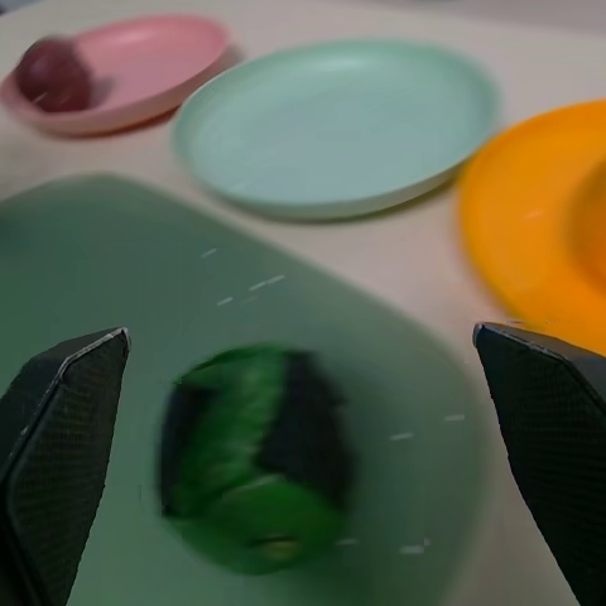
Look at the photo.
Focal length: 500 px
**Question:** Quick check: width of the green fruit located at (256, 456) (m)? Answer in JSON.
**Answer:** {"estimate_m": 0.051}

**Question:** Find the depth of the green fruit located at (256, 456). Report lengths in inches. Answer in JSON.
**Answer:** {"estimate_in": 4.7}

